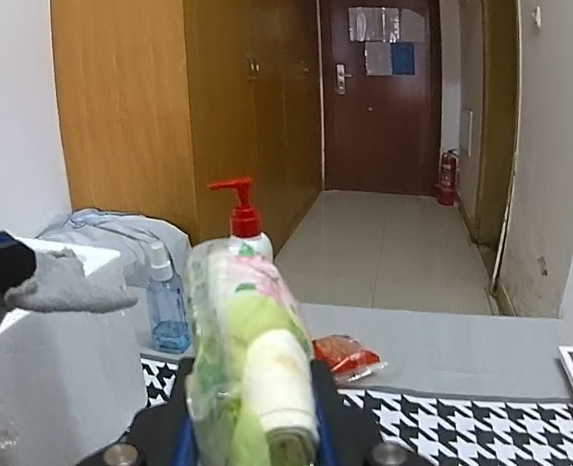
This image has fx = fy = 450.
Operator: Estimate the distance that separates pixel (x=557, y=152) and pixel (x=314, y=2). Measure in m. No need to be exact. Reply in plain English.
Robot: 2.8 meters
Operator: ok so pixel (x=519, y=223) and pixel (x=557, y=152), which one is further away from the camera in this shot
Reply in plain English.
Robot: Pixel (x=519, y=223).
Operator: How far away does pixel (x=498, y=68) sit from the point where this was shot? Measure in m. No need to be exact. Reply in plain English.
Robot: About 2.3 meters from the camera.
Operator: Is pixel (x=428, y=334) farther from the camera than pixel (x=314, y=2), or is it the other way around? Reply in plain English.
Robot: The farther one is pixel (x=314, y=2).
